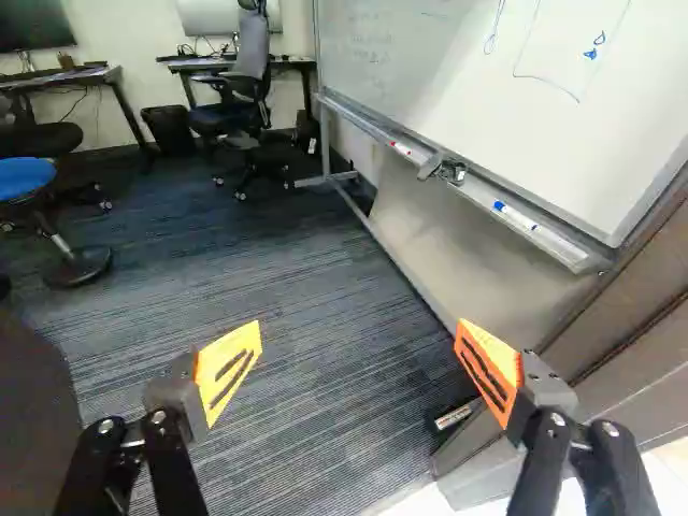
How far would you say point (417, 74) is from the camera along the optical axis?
0.844 m

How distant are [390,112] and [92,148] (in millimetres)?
3051

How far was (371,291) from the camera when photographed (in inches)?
51.88

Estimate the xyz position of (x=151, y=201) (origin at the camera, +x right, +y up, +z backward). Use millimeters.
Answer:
(-1525, 506, -1906)

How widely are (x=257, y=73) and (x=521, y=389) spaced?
214.0 cm

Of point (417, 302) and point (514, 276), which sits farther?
point (417, 302)

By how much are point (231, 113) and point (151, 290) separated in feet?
4.126

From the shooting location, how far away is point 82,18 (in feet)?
6.017

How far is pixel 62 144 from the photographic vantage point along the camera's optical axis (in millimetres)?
1484

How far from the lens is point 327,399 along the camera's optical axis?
93.6 centimetres

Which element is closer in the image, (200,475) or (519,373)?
(519,373)

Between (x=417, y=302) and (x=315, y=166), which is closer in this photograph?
(x=417, y=302)

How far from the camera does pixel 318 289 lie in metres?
1.319

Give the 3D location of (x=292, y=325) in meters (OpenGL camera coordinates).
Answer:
(-0.277, -0.257, -1.164)

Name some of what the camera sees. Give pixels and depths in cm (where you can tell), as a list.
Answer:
- whiteboard (516, 63): 55.8 cm
- small dark block (452, 414): 80.2 cm
- waste bin (171, 129): 237.5 cm
- round blue stool (23, 177)
- office chair (252, 74)
- desk (198, 66): 196.9 cm

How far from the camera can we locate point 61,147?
148.1 centimetres

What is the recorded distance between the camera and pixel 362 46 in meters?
1.093

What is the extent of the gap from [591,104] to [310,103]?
9.682 feet
